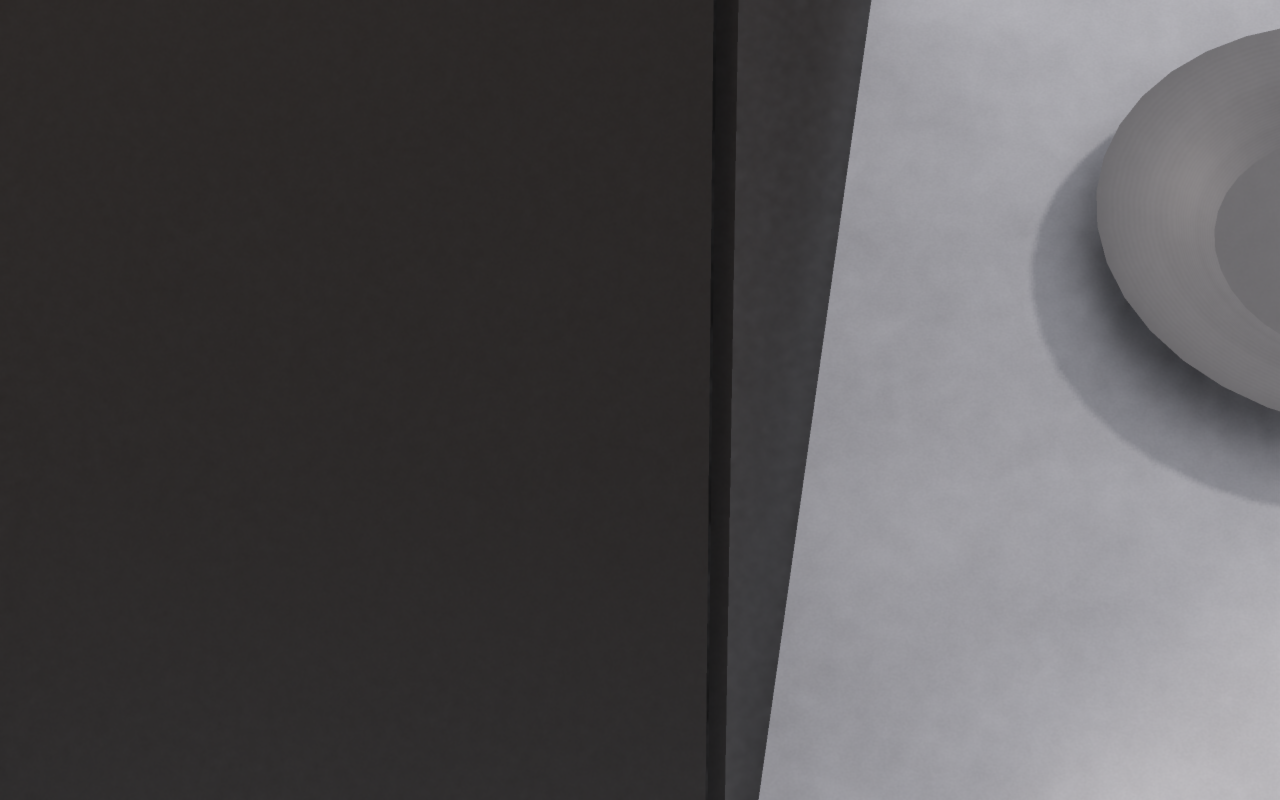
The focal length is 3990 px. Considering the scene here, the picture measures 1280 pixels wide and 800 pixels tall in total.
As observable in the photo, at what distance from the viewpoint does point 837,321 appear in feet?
3.376

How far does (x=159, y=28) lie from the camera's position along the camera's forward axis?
650mm

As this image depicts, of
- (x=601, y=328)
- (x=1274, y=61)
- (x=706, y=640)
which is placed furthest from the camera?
(x=1274, y=61)

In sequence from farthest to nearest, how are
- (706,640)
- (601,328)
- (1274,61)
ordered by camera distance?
(1274,61), (706,640), (601,328)

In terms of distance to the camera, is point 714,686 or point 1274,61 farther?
point 1274,61

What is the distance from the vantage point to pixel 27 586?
0.775 meters

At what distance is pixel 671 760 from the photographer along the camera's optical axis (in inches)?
31.13

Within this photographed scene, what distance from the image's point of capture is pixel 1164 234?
1.033m

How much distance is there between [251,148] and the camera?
669mm

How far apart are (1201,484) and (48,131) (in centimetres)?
40.6

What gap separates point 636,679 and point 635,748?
0.077 feet

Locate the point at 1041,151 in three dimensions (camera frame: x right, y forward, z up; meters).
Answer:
(0.107, 1.067, 0.066)

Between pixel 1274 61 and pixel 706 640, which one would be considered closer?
pixel 706 640

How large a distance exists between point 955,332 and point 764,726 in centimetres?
14.5

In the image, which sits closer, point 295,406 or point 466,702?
point 295,406

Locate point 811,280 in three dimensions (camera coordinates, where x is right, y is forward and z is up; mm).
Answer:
(40, 937, 28)

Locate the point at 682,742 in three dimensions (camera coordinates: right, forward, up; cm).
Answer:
(0.8, 78.5, -6.7)

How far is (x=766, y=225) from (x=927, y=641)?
0.232 meters

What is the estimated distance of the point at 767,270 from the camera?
772 mm

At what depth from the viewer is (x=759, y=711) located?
90.0 cm

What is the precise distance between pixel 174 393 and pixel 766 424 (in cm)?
14.6

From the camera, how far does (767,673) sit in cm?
91.8

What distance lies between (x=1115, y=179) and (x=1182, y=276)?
0.113 feet
